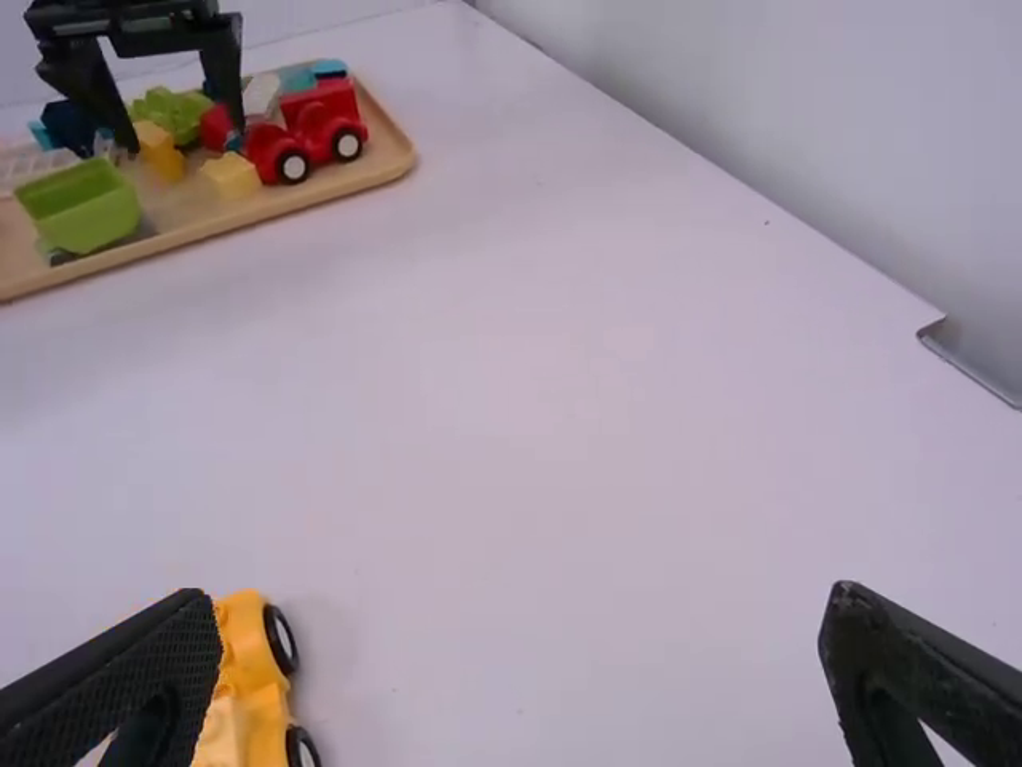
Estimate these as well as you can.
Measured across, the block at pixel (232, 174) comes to 34 mm.
